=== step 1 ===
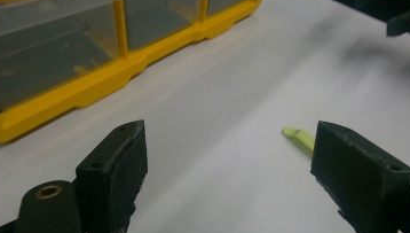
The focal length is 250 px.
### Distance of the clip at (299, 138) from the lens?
24.5 cm

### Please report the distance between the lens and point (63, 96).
22.1 cm

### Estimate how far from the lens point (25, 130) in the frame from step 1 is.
20.8 cm

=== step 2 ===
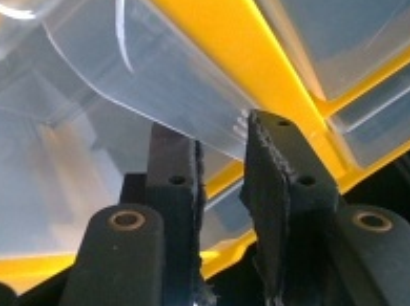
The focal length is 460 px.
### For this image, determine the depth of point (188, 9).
6.1 cm

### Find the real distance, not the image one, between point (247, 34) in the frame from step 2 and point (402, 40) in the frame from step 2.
8.9 cm

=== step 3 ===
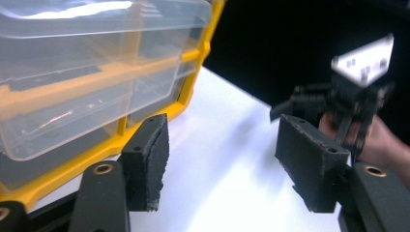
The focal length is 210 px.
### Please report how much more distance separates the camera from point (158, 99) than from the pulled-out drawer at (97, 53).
10.5 cm

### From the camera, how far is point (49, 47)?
13.3 cm

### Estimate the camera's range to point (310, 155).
7.7 cm

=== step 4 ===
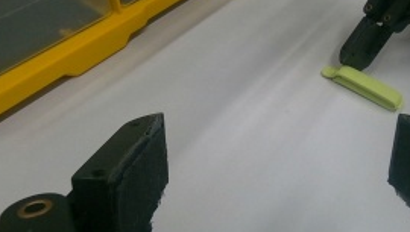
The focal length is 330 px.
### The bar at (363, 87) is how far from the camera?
24.2 cm

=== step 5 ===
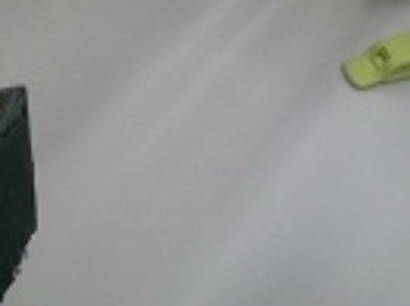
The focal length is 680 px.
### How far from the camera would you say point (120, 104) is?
23.2 cm

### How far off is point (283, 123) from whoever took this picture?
23.1 cm

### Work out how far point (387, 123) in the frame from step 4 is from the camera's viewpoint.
23.0 cm

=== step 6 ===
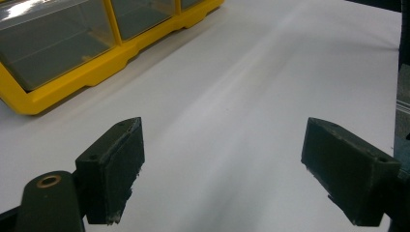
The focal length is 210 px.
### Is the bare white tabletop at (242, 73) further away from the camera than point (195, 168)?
yes

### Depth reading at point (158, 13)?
31.5 cm

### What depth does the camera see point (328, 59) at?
32.6 cm

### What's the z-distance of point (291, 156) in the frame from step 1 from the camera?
24.5 cm

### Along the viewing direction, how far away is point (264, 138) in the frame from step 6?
22.5 cm

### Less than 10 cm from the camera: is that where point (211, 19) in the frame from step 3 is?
no

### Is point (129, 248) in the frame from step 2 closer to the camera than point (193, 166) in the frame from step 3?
yes

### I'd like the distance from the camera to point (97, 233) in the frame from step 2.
6.8 cm

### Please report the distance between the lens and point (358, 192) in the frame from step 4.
19.8 cm

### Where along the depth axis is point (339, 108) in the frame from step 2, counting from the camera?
16.1 cm

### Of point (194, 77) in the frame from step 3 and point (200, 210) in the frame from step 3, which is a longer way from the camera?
point (194, 77) in the frame from step 3

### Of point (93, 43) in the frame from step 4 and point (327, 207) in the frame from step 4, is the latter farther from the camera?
no

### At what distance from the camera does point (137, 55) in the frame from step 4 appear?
29.6 cm

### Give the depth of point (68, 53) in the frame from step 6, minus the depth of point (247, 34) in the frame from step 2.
14.8 cm

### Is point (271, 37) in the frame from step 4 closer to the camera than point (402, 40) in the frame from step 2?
no

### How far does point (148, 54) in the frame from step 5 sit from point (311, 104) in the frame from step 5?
6.1 cm

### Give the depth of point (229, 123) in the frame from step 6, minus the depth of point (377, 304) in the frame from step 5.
4.1 cm

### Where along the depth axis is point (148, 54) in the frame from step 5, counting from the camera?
24.6 cm

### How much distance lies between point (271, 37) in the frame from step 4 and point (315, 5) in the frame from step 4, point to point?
7.7 cm

